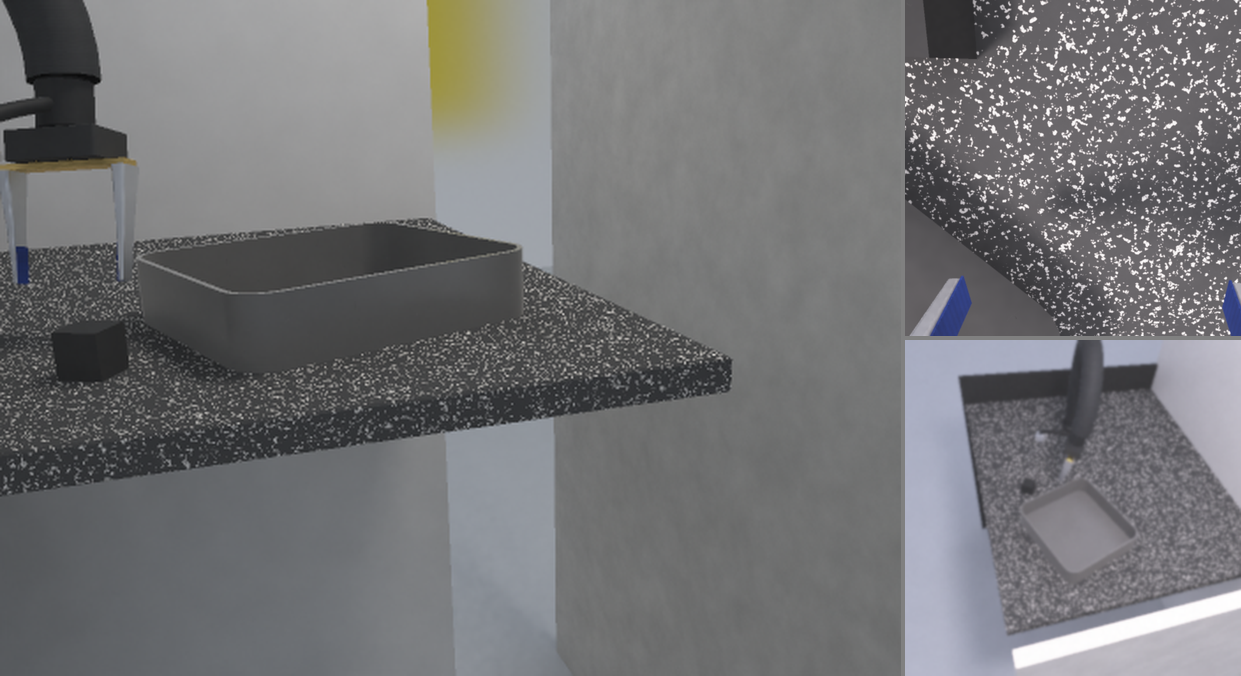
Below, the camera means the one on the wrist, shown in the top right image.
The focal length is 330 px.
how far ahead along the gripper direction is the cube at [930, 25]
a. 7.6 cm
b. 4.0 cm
b
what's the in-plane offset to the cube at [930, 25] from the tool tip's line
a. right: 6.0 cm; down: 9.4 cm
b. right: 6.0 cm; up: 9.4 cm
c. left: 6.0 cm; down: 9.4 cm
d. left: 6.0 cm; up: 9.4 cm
d
